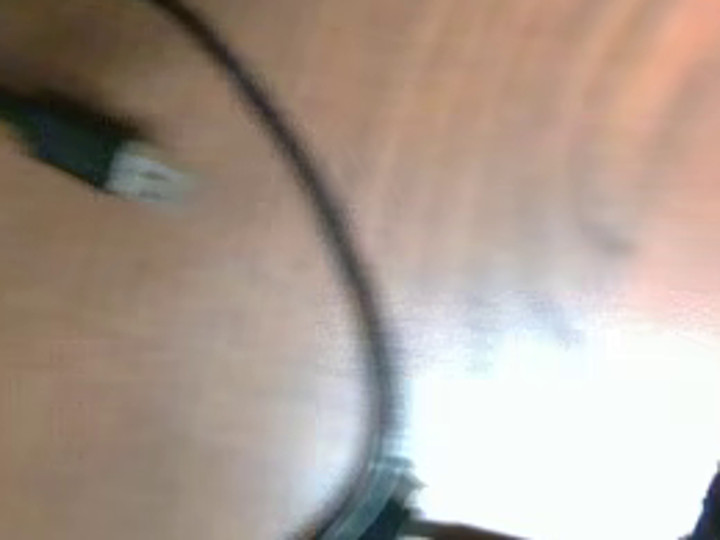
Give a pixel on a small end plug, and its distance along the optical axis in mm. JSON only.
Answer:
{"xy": [117, 170], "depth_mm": 187}

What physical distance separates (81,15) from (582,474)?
0.15 m

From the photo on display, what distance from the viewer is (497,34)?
0.20m

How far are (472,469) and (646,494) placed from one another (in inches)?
1.64

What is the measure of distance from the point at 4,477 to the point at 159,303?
53mm

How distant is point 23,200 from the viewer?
7.26 inches

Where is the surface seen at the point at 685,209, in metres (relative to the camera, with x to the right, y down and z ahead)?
(0.070, -0.014, 0.211)

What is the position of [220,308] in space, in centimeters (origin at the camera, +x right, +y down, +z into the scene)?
(-3.1, 0.8, 19.6)

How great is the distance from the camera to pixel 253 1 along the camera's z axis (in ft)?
0.61

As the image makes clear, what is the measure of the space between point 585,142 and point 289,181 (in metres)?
0.07

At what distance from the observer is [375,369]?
204 millimetres

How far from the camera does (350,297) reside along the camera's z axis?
0.658 feet

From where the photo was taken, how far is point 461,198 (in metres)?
0.20

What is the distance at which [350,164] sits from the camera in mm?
196

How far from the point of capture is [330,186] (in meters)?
0.20
